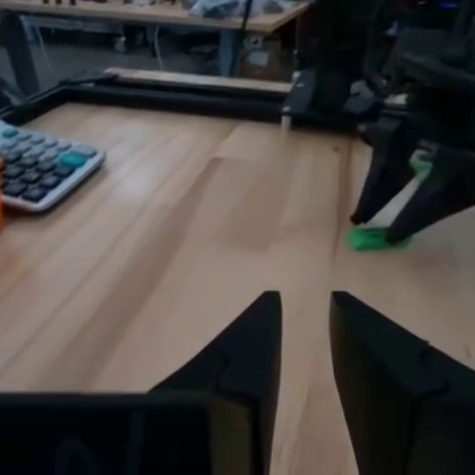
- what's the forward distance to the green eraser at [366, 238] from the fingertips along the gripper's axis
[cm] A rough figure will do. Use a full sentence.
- In the pointing direction, the distance still to close between the jaws and the green eraser at [366, 238] is 22 cm.
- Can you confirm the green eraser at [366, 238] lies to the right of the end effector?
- yep
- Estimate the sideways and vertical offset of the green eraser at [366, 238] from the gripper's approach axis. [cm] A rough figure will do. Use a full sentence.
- To center the green eraser at [366, 238] on the tool axis, the gripper moves 6 cm to the right and 6 cm down.
